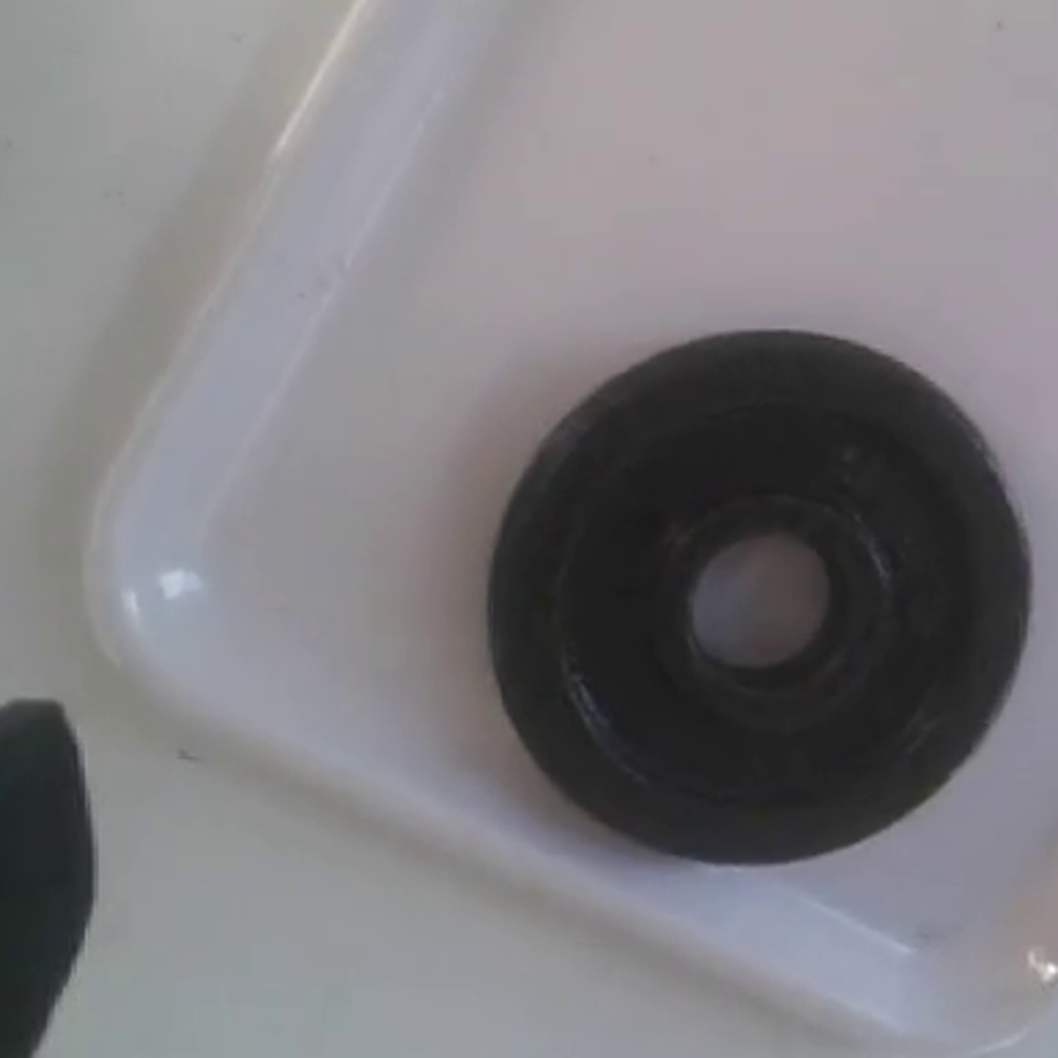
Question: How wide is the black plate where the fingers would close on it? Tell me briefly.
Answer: The black plate: about 0.095 m.

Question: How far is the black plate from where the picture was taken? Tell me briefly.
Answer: 0.231 m, roughly.

